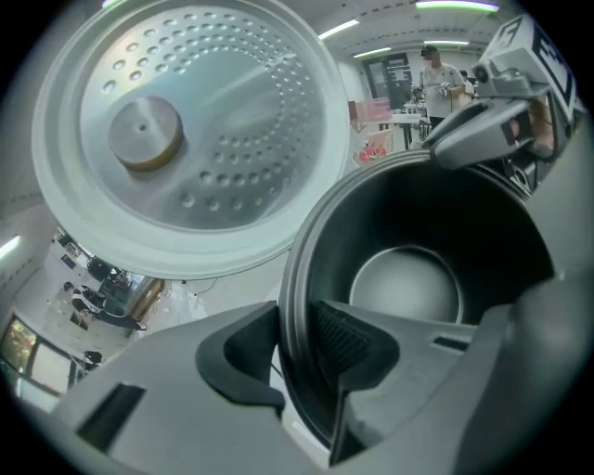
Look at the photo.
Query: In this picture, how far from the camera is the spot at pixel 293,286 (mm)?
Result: ~96mm
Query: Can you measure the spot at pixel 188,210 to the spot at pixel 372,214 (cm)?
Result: ~15.1cm
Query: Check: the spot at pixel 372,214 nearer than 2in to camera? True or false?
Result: False
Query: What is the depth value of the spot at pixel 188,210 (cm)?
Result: ~8.2cm
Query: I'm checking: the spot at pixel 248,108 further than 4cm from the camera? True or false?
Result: True
